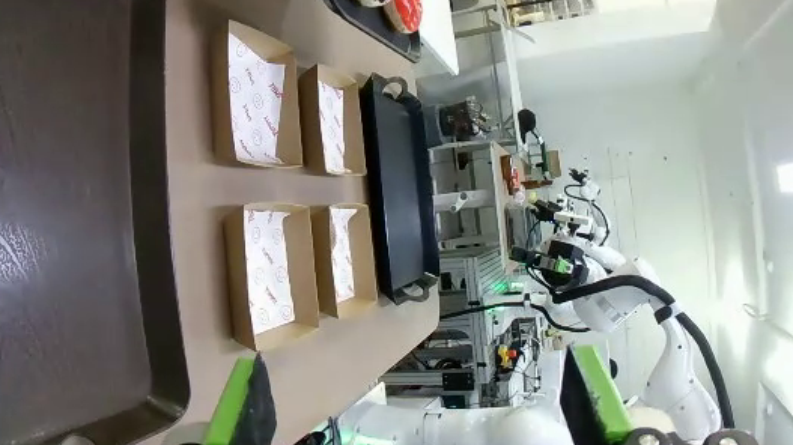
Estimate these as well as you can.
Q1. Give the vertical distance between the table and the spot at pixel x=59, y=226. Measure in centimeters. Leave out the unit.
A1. 0.0

